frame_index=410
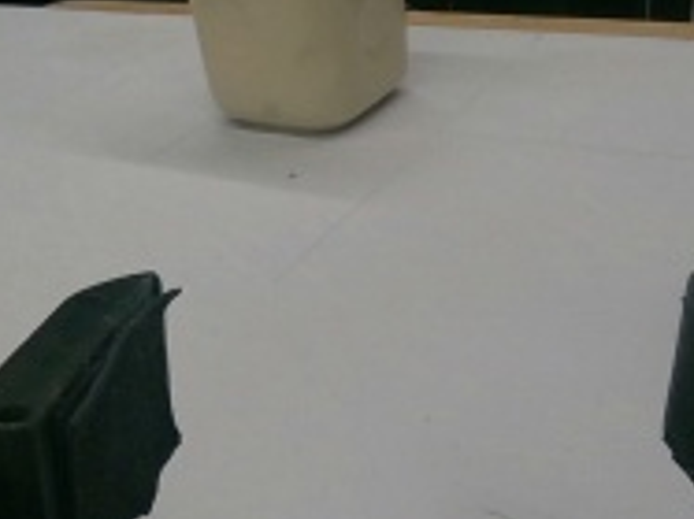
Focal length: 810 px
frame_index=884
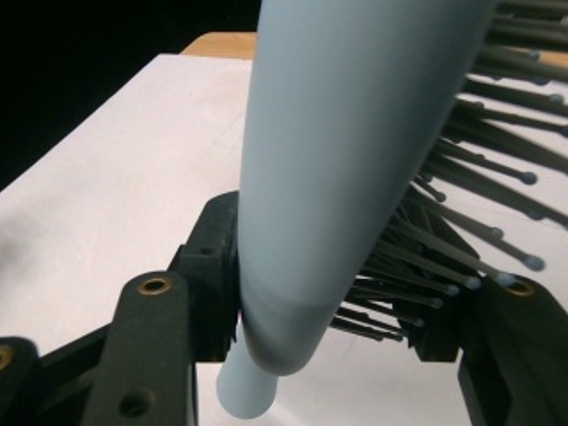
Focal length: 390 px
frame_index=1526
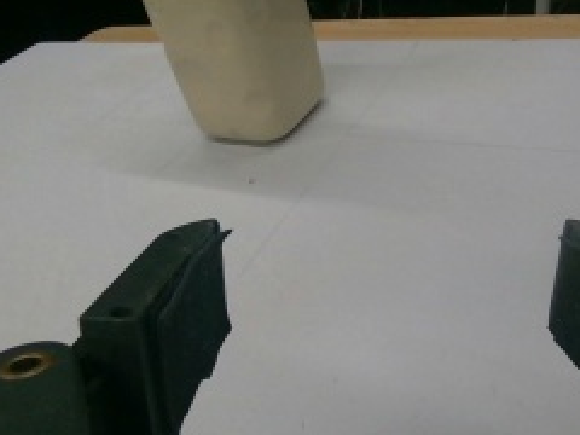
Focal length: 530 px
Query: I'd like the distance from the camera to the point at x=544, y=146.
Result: Roughly 0.291m
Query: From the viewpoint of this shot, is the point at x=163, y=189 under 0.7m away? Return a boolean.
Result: True
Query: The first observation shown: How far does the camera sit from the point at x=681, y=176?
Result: Roughly 0.306m
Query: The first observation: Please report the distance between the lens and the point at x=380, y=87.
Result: Roughly 0.389m
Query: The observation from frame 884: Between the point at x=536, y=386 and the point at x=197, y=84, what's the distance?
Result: Roughly 0.537m
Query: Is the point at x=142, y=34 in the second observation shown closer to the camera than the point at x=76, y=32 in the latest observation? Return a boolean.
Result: True
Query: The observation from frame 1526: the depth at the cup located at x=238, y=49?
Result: Roughly 0.322m
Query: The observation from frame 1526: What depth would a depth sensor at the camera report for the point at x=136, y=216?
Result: Roughly 0.345m
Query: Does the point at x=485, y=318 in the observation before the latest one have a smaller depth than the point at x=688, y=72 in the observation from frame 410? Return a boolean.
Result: True
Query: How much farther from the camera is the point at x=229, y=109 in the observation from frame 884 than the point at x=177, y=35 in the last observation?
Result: 0.121m
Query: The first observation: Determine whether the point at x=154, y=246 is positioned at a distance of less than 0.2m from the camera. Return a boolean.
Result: False
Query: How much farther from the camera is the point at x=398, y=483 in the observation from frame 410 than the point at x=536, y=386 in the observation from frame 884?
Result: 0.138m
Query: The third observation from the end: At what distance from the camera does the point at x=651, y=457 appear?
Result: Roughly 0.188m
